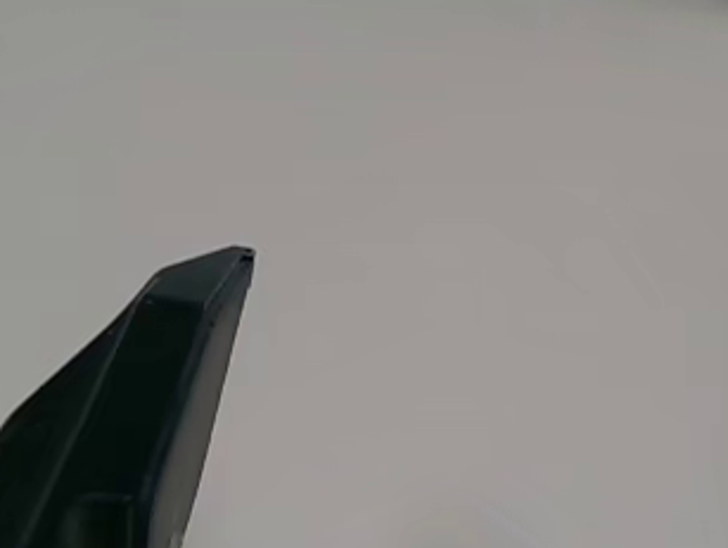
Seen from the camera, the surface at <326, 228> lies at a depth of 29.6 centimeters.
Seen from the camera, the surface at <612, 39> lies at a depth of 38.5 centimeters.
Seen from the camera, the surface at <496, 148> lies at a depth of 32.8 centimeters.
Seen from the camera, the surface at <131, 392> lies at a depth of 9.3 centimeters.
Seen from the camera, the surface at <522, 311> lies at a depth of 27.1 centimeters.
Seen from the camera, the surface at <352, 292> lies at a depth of 27.5 centimeters.
